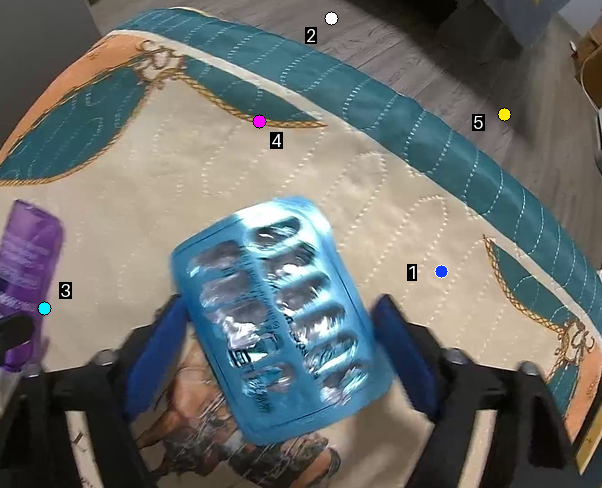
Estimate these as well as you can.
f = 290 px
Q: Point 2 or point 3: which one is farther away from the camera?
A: Point 2 is further.
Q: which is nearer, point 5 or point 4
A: It's point 4.
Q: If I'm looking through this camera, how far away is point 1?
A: Around 12.2 cm.
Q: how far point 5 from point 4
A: Best guess: 64.7 cm.
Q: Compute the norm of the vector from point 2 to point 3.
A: Around 70.6 cm, point to point.
